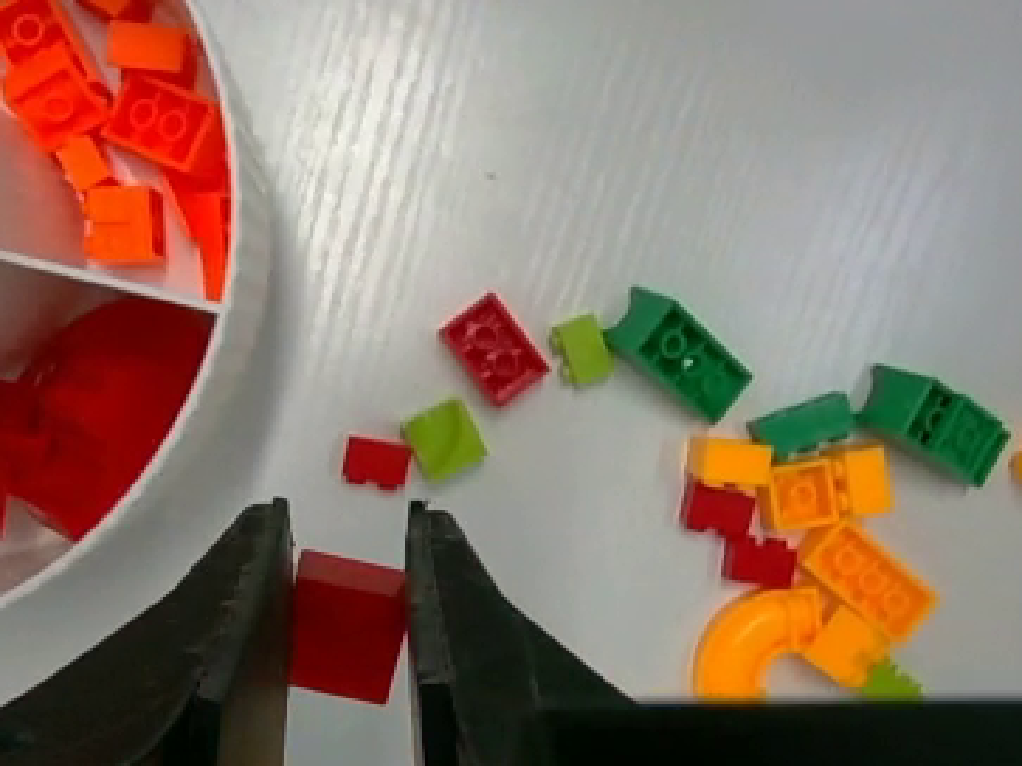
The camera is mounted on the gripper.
Query: which way should the orange curved lego at (767,626) move sideways to be horizontally centered in the image? one word please. Return JSON.
Result: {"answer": "left"}
Query: Is the green brick at (654,336) too wide to go between the gripper's fingers at their full opening of 30 millimetres? Return JSON.
Result: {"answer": false}
Query: In the image, to move the orange curved lego at (767,626) to the green brick at (654,336), is the direction down or up? Return JSON.
Result: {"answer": "up"}
